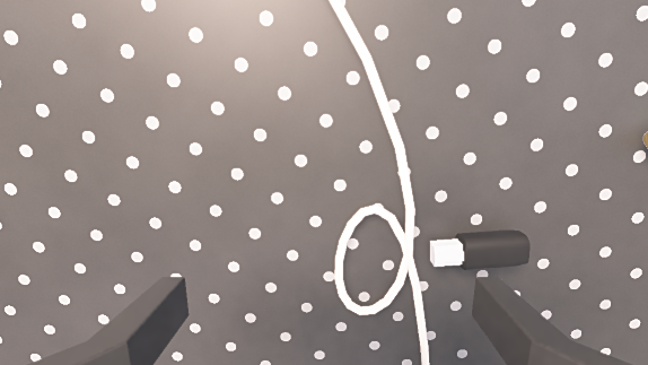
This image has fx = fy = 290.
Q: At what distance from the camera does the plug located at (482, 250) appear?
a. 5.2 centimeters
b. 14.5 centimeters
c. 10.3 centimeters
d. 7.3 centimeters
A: b. 14.5 centimeters
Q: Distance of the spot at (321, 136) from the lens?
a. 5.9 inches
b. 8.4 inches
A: a. 5.9 inches
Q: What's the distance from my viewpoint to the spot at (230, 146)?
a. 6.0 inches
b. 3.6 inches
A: a. 6.0 inches
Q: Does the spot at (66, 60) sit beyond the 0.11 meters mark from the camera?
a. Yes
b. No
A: a. Yes
